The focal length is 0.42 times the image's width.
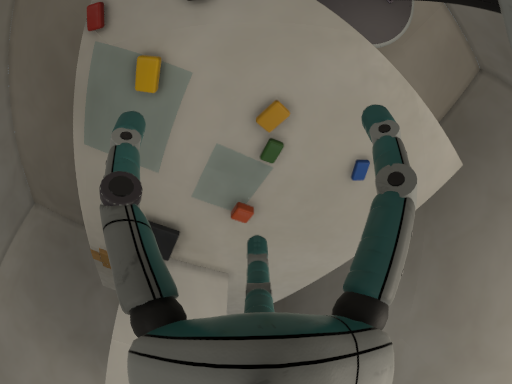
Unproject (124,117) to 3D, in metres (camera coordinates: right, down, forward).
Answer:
(-0.061, -0.034, 0.083)

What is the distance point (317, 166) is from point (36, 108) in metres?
1.91

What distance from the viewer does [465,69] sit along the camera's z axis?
806 millimetres

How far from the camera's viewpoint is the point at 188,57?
12.40 inches

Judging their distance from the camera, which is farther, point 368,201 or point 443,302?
point 443,302

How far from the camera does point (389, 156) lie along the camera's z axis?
0.07 m

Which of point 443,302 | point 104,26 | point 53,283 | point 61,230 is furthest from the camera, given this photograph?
point 61,230

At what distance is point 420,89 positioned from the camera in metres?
0.98

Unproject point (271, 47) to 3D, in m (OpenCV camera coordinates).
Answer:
(0.026, -0.245, 0.310)

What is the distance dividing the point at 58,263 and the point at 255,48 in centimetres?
249.7

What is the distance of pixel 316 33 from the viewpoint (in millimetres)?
289

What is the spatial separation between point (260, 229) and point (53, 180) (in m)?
2.08

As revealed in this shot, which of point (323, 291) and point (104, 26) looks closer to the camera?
point (104, 26)

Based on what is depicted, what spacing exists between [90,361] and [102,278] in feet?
3.55

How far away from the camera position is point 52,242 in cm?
152.9

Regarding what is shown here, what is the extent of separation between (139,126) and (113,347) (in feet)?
2.45

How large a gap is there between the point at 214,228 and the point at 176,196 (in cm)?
16.3

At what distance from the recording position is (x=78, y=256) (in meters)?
1.64

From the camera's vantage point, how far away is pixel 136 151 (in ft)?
0.25

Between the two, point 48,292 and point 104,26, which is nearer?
point 104,26

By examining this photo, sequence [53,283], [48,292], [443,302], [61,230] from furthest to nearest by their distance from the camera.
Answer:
[61,230] > [53,283] > [48,292] > [443,302]

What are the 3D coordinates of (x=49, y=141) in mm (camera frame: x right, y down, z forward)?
(-1648, -403, 1134)

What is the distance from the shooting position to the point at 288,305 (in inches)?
79.22
